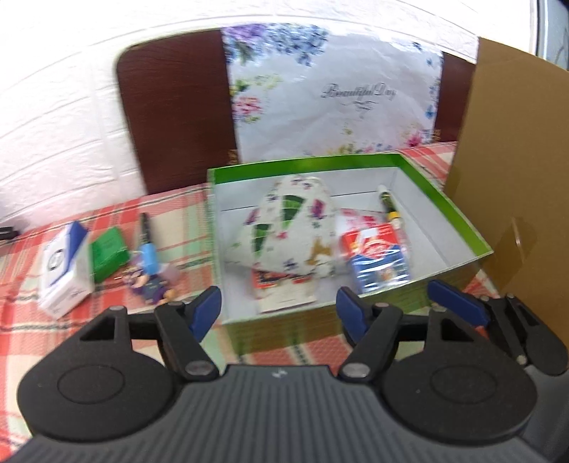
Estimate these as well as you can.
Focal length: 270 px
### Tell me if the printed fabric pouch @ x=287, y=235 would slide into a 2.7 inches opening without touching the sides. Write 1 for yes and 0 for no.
0

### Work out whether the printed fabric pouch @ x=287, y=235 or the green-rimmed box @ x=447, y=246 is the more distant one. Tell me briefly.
The farther one is the green-rimmed box.

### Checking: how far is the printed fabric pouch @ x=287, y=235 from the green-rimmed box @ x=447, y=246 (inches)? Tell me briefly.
They're about 8 inches apart.

